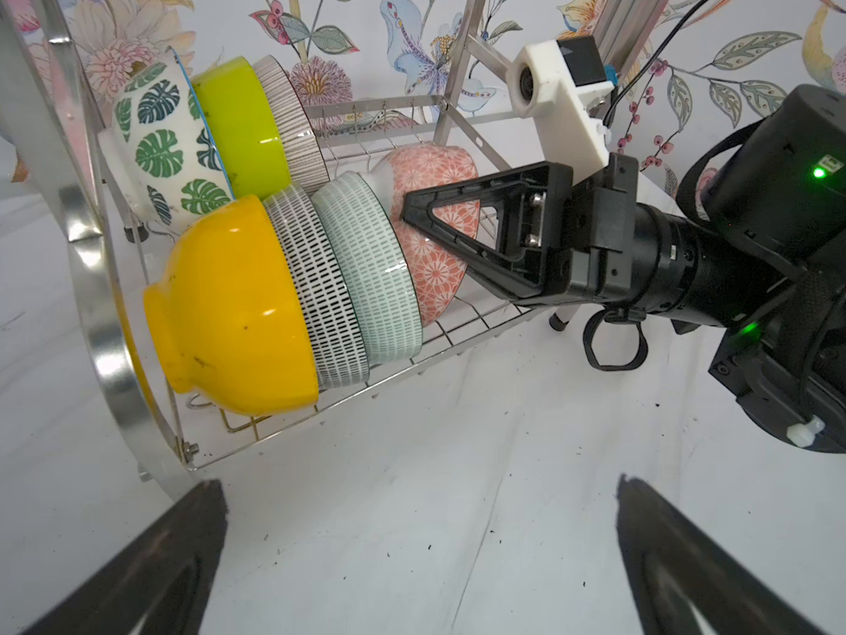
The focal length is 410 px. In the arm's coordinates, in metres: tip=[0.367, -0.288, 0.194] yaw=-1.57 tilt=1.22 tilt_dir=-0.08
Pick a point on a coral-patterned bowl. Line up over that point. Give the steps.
Coral-patterned bowl: pixel (428, 170)
Where the gripper would land: (353, 609)
Offset right in the image ≈ 0.012 m
Offset up in the image ≈ 0.168 m
Image right, in the arm's axes = (cos(yaw), sin(yaw)) = (cos(-1.57), sin(-1.57)) = (0.001, -1.000)
Image up, in the arm's axes = (-sin(yaw), cos(yaw)) = (1.000, 0.001)
Move = offset right × image right + offset up × image up = 0.012 × (0.001, -1.000) + 0.168 × (1.000, 0.001) = (0.168, -0.012) m
Target = tip + move = (0.367, -0.288) + (0.168, -0.012) = (0.535, -0.300) m
Length of the move = √(0.168² + (-0.012)²) = 0.168 m
Lined up to begin with (within 0.02 m)? 0.168 ≥ 0.02, so no
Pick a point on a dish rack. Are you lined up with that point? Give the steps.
Dish rack: pixel (99, 298)
Where the gripper would land: (353, 609)
Offset right in the image ≈ -0.110 m
Offset up in the image ≈ 0.068 m
Image right, in the arm's axes = (cos(yaw), sin(yaw)) = (cos(-1.57), sin(-1.57)) = (0.001, -1.000)
Image up, in the arm's axes = (-sin(yaw), cos(yaw)) = (1.000, 0.001)
Move = offset right × image right + offset up × image up = -0.110 × (0.001, -1.000) + 0.068 × (1.000, 0.001) = (0.068, 0.110) m
Target = tip + move = (0.367, -0.288) + (0.068, 0.110) = (0.435, -0.178) m
Length of the move = √(0.068² + 0.110²) = 0.129 m
Lined up (within 0.02 m)? 0.129 ≥ 0.02, so no
